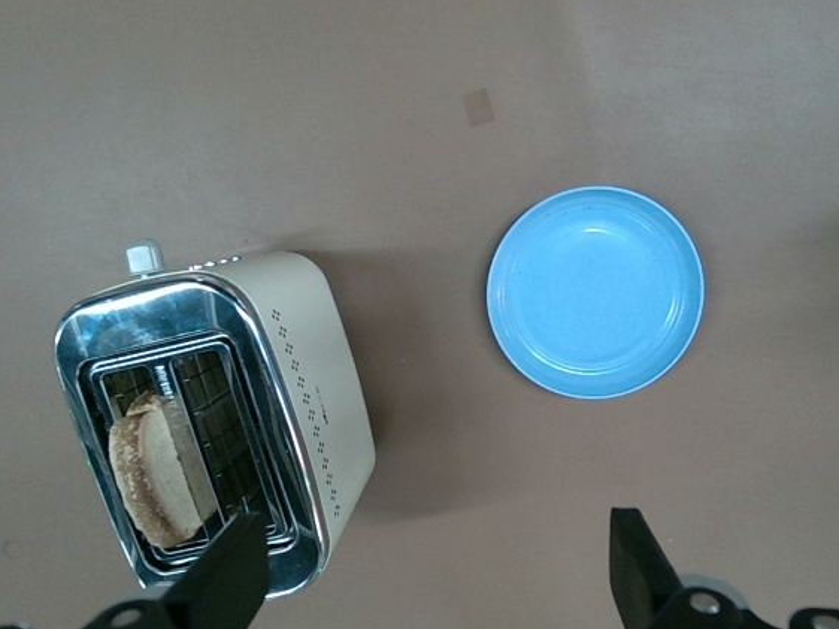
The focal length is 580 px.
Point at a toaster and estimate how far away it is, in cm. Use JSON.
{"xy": [221, 410], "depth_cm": 42.8}
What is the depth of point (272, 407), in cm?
39.8
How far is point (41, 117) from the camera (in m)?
0.55
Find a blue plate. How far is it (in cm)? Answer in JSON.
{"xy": [596, 290], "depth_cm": 54.9}
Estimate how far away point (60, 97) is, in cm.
54.5
